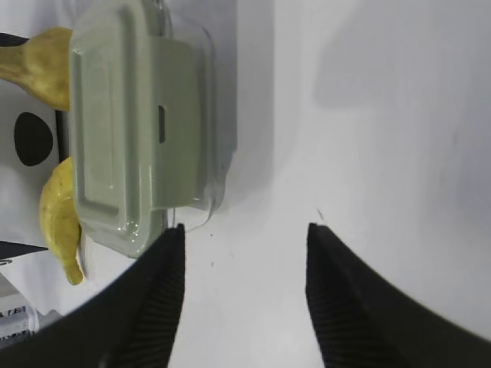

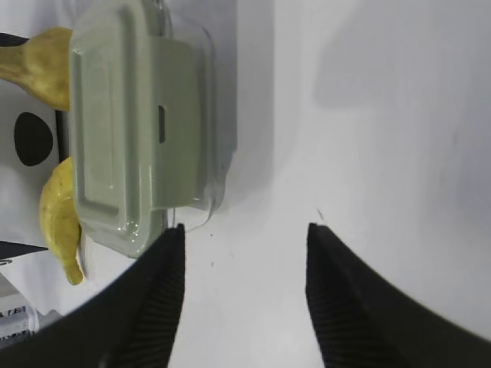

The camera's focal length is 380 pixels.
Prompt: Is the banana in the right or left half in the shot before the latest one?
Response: Left

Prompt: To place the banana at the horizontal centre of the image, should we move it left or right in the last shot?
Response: Right

